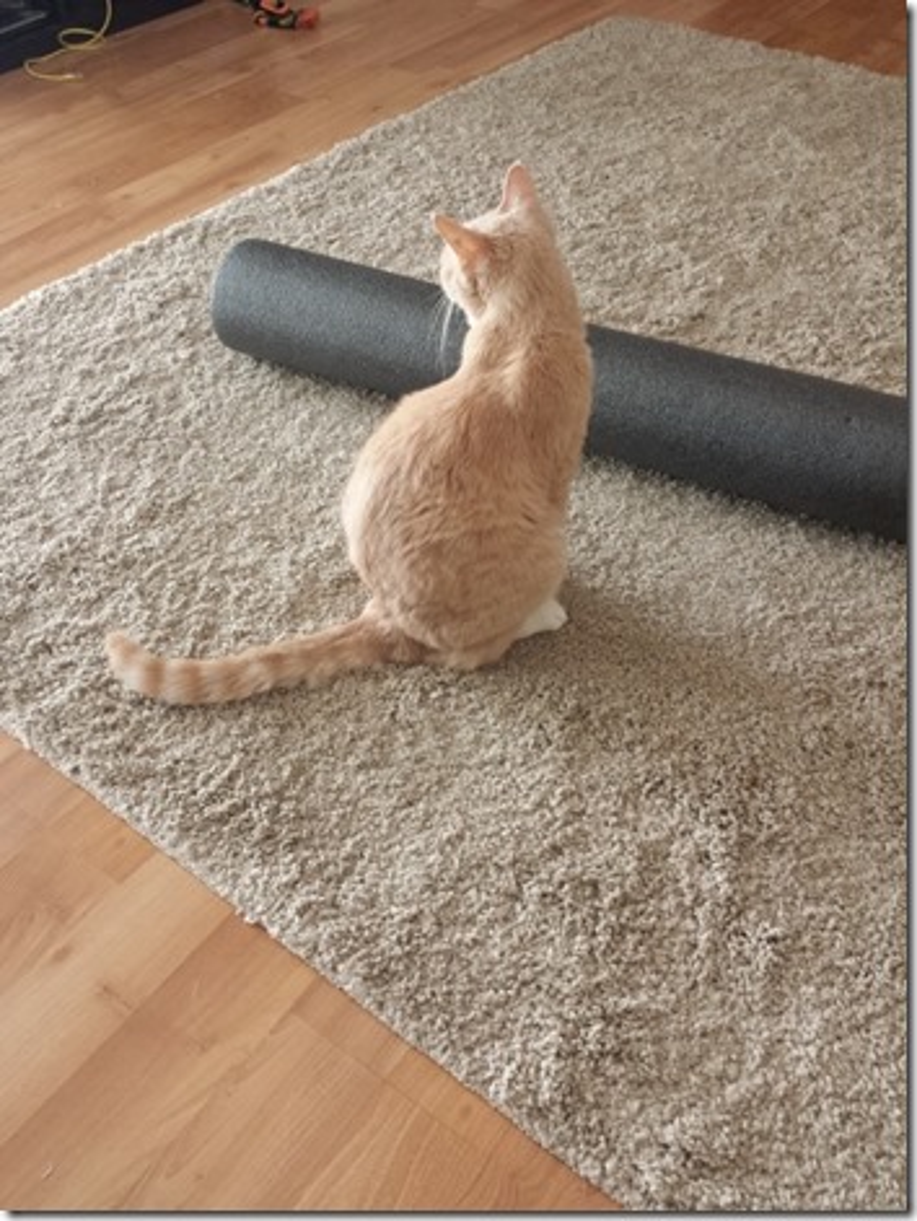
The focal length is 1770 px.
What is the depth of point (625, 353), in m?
1.847
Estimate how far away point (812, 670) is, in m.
1.679
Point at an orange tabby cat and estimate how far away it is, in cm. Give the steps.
Pixel: (449, 483)
Edges: (319, 680), (568, 276)
Size in pixels = sqrt((568 - 319)^2 + (680 - 276)^2) = 475 px
Physical size: about 43.3 cm
Distance from the camera = focal length * physical size / size in pixels = 1770 * 43.3 / 475 = 161.3 cm
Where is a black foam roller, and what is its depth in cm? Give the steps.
Pixel: (628, 400)
Edges: (218, 286), (902, 473)
Size in pixels = sqrt((902 - 218)^2 + (473 - 286)^2) = 709 px
Physical size: about 72.9 cm
Distance from the camera = focal length * physical size / size in pixels = 1770 * 72.9 / 709 = 182.0 cm
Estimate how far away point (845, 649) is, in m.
1.700
